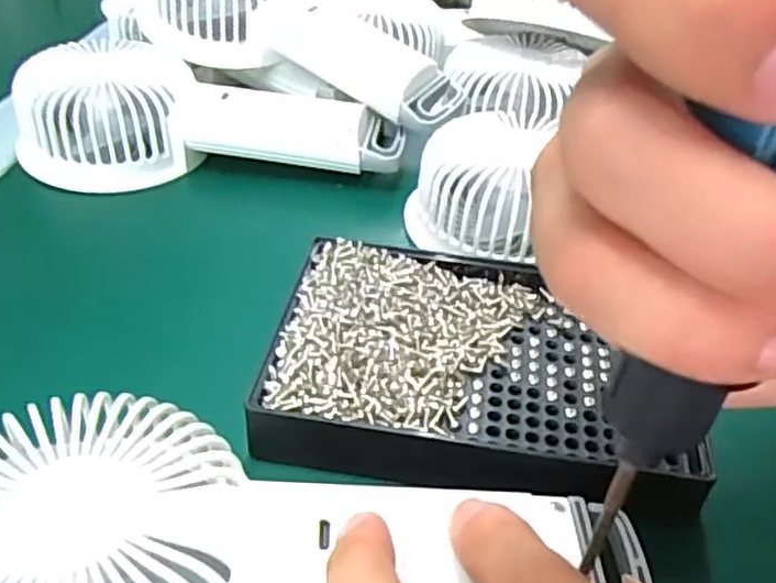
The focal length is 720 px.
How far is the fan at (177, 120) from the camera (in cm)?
34.9
